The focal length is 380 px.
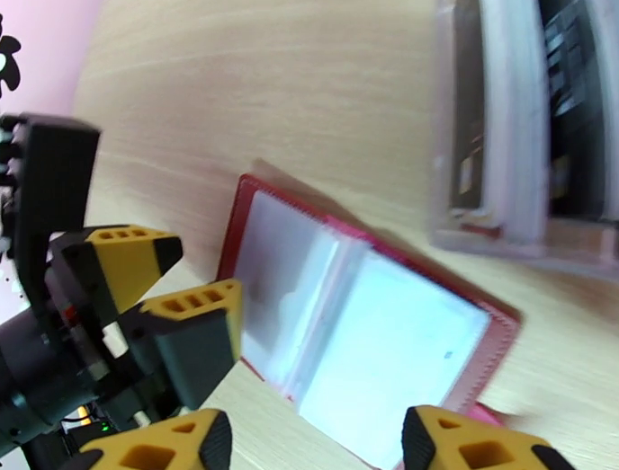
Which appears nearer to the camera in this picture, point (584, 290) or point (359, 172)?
point (584, 290)

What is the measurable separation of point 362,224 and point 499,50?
10.5 cm

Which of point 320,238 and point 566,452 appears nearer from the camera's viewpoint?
point 566,452

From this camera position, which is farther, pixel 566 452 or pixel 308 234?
pixel 308 234

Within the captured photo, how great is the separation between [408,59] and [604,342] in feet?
0.481

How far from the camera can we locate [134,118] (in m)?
0.309

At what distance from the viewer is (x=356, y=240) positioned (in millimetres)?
173

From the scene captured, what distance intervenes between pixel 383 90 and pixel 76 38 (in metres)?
0.559

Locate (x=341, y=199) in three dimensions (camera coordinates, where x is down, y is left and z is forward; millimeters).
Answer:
(-17, -15, 178)

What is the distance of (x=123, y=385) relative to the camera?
135 millimetres

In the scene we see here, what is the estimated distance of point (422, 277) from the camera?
0.151 meters

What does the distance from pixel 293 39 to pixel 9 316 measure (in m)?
0.657

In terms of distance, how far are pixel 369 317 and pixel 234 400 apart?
0.125 metres

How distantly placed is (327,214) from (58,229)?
0.122 meters

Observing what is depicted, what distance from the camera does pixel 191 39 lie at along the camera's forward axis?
10.07 inches

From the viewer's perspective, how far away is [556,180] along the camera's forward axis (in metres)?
0.079

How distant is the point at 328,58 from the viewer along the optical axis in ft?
0.589

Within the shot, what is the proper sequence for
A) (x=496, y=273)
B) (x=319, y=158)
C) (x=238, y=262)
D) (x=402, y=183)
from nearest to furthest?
(x=496, y=273) → (x=402, y=183) → (x=319, y=158) → (x=238, y=262)

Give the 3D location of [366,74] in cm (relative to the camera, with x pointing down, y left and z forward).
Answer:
(-7.6, -2.7, 16.7)

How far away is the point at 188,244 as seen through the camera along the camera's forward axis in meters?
0.255

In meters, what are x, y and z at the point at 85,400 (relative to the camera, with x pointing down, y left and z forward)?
(0.079, 0.107, 0.142)

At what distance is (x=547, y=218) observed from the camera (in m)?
0.080

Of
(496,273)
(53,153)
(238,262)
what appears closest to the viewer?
(53,153)
